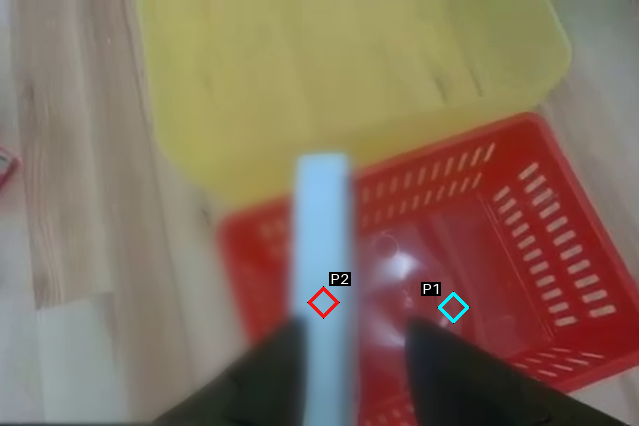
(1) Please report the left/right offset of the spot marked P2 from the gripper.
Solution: 0.009 meters left
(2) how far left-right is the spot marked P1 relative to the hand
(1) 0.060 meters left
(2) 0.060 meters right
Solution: (2)
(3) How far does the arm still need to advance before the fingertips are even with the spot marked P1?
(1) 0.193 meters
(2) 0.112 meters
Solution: (2)
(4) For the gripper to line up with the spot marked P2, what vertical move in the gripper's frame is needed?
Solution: 0.006 meters up
